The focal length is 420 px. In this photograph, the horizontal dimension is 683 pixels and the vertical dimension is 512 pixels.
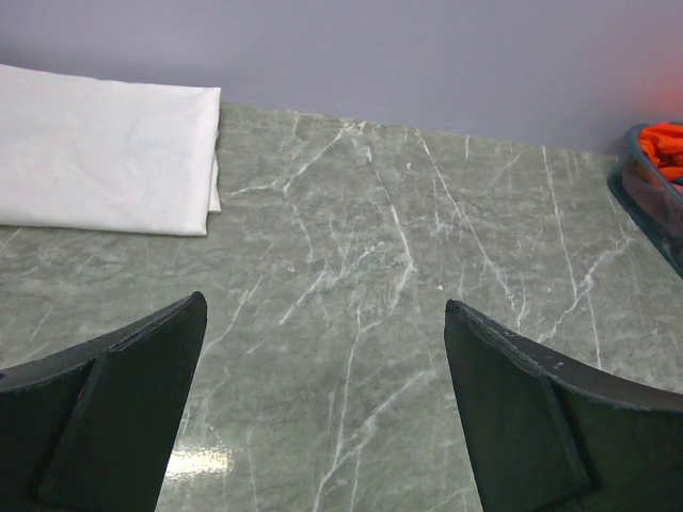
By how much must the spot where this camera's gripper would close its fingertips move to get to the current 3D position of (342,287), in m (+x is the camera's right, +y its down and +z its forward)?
(0.008, 0.014, 0.315)

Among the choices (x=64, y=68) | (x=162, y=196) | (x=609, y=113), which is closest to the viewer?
(x=162, y=196)

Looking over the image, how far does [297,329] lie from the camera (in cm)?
42.5

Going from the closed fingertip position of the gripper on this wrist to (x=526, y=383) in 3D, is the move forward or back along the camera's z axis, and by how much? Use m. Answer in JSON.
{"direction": "back", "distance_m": 0.065}

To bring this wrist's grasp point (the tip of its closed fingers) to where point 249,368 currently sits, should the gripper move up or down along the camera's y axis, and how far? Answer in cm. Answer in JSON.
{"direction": "down", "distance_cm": 8.5}

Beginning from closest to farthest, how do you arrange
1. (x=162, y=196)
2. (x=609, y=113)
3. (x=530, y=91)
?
(x=162, y=196) → (x=530, y=91) → (x=609, y=113)

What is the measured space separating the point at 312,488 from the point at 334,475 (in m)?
0.022

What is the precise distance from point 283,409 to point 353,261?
18.5cm

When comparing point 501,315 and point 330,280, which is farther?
point 501,315

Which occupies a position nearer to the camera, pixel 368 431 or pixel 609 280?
pixel 368 431

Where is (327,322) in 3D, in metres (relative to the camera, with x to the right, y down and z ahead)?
(-0.013, 0.067, 0.436)

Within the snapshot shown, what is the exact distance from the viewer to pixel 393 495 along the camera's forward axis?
0.361 meters

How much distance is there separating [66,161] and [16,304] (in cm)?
16.0

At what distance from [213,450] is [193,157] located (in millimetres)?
319

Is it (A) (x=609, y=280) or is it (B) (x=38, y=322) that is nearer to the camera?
(B) (x=38, y=322)

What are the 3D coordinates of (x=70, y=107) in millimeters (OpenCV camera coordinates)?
(-312, -176, 478)

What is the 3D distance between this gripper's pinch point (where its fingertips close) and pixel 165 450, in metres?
0.065

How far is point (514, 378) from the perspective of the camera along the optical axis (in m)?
0.090

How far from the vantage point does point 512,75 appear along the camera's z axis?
60.6cm

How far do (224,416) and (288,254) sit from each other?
18.4 cm

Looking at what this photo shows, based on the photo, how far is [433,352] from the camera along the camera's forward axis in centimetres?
44.8

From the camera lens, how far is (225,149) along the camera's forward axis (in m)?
0.535

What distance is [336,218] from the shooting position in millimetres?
517

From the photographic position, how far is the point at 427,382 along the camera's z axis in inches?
16.80

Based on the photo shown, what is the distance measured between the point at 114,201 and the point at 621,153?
83.9 centimetres

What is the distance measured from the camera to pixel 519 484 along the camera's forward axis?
0.286 ft

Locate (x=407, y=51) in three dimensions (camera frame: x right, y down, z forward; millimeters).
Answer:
(90, -279, 558)
